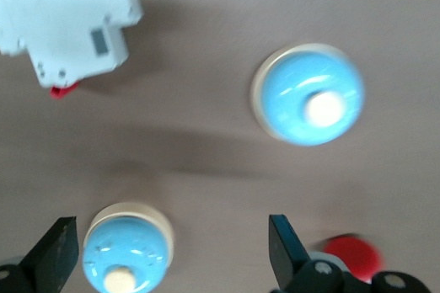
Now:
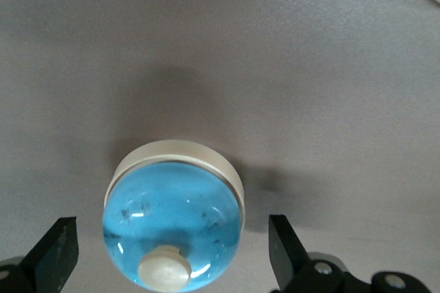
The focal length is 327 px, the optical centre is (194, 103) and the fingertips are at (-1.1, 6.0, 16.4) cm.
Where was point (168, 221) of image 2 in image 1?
[123, 253]
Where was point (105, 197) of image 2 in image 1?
[86, 236]
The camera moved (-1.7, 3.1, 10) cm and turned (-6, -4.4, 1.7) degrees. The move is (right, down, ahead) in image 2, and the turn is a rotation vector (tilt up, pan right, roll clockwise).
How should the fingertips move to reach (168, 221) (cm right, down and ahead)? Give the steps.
In image 1: (123, 253)
Lens distortion: small
With the camera's turn undone = (123, 253) rotated by (6, 4.4, -1.7) degrees = (155, 213)
Shift in x = 155 - 168 = -13 px
Pixels from centre = 155 - 194 = -39 px
Depth = (focal length × move right - pixels from centre × move ahead) / shift = (327 × (-1.7) - (-39) × 10) / (-13) = (-555.9 - (-390)) / (-13) = -165.9 / (-13) = 12.8 cm
Right of the camera = (x - centre x) × depth / focal length = (168 - 194) × 12.8 / 327 = -1.0 cm
Down from the camera = (y - centre y) × depth / focal length = (221 - 103) × 12.8 / 327 = 4.6 cm
From the fingertips = (right, down, depth) - fingertips = (-1.0, 4.6, 12.8) - (-1.1, 6.0, 16.4) = (0.1, -1.4, -3.6) cm
If I closed now, would that point be between the fingertips? maybe
